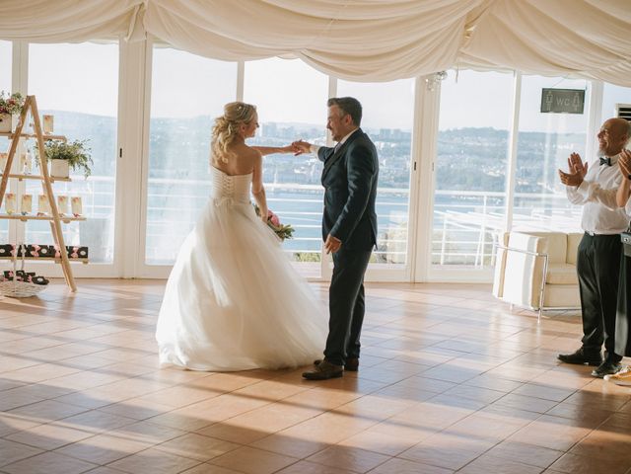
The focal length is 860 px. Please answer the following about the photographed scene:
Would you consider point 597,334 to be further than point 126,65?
No

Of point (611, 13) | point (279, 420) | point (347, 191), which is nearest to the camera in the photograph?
point (279, 420)

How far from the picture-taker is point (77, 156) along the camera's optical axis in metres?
8.37

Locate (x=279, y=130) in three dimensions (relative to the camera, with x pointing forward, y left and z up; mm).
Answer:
(9922, 413, 1216)

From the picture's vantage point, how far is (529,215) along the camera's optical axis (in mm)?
10719

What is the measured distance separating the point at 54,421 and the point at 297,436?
123 cm

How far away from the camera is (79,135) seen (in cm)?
929

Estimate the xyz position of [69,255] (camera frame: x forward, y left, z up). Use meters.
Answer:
(8.48, 2.41, -0.18)

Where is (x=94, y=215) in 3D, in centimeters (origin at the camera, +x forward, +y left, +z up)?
(941, 241, 23)

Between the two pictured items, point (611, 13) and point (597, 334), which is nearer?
point (597, 334)

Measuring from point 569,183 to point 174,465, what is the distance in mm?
3332

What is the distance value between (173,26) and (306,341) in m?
3.80

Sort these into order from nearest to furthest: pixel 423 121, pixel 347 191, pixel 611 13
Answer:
pixel 347 191, pixel 611 13, pixel 423 121

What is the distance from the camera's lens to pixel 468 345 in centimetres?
679

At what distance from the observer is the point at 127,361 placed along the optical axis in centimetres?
570

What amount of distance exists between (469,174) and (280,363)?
5.47m

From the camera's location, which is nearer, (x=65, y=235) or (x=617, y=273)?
(x=617, y=273)

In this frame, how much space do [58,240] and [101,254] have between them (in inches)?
46.2

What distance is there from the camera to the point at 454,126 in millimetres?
10297

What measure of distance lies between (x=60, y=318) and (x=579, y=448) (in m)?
4.33

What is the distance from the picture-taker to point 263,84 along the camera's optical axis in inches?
384

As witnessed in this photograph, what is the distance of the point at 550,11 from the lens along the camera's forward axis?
8180mm

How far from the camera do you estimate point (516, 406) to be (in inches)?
201
